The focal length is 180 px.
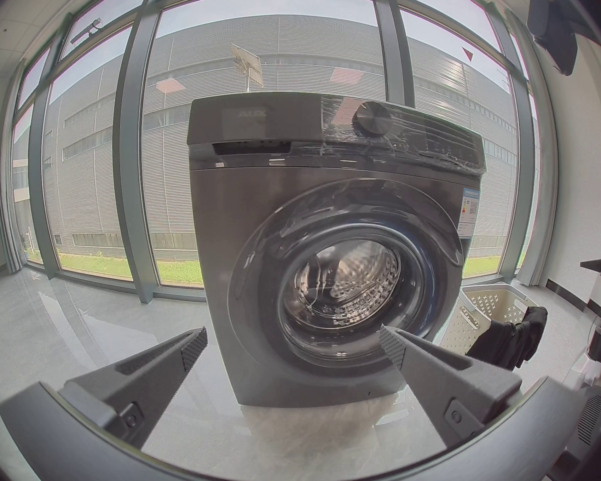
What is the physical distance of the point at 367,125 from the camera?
0.24 m

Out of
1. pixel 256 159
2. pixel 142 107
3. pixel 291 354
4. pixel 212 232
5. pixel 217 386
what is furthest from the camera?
pixel 142 107

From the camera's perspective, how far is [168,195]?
0.87 m

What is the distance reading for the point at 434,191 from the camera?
290 mm

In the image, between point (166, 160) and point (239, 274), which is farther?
point (166, 160)

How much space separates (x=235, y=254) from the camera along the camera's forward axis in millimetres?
302

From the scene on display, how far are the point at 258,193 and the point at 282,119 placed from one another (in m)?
0.12

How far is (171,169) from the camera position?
2.722 feet

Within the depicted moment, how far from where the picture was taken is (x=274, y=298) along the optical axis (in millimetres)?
317

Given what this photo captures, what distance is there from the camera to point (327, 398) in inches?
18.33

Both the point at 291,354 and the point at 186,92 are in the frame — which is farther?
the point at 186,92

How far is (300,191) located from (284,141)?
78mm

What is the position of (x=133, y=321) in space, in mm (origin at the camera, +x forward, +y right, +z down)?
(738, -926, 462)

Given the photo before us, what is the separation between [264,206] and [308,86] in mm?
869

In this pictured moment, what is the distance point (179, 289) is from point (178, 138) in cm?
91.1

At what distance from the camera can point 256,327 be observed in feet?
1.02

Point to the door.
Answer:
(347, 292)

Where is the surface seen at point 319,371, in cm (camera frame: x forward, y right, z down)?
(40.8, 5.2, 33.0)
